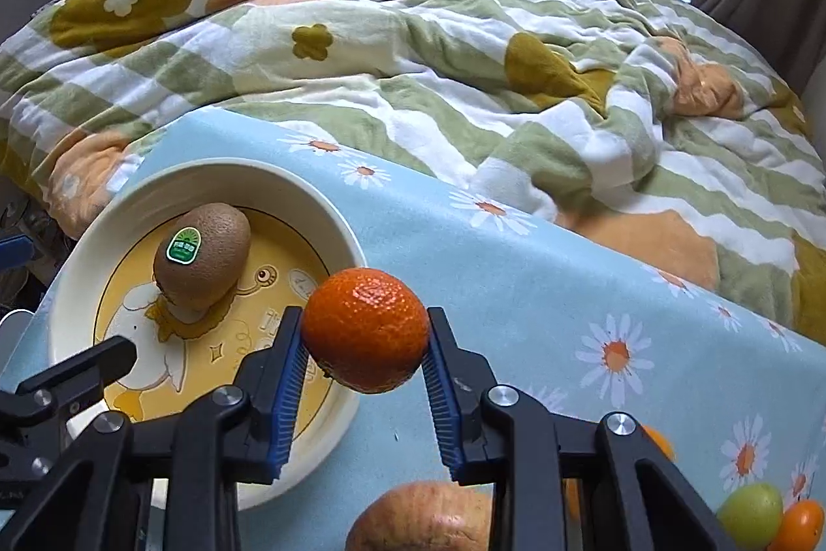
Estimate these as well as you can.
The longer of the orange mandarin and the kiwi in real life is the kiwi.
In terms of distance from the viewer, the kiwi is, compared with the orange mandarin, farther.
The move from the blue daisy cloth seen at (589, 296) to the kiwi seen at (204, 263) in camera left/right, up/down and forward/back is 214 millimeters left, 23 millimeters up and 13 millimeters back.
With respect to the orange mandarin, the kiwi is positioned to the left in the frame.
